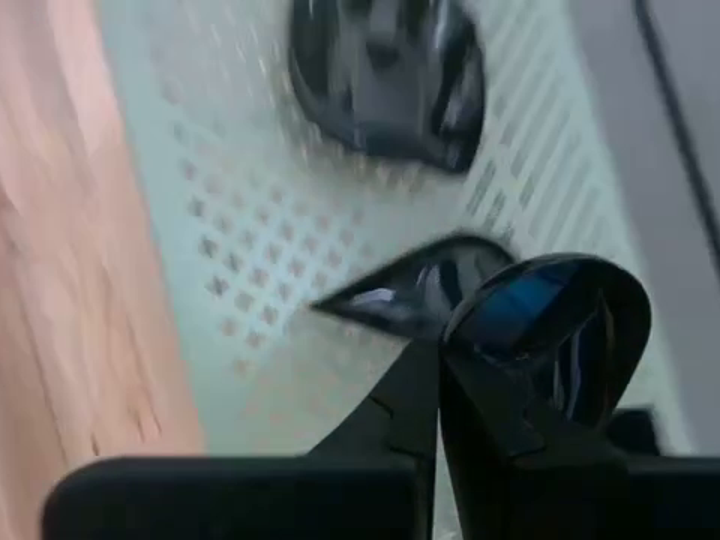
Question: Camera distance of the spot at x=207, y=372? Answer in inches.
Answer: roughly 7.1 in

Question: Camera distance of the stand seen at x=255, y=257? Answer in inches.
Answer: roughly 7.5 in

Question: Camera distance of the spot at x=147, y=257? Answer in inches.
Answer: roughly 12.7 in

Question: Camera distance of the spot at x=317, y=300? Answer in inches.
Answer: roughly 7.6 in

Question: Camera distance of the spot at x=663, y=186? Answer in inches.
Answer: roughly 58.6 in

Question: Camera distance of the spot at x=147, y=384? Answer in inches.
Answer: roughly 12.3 in

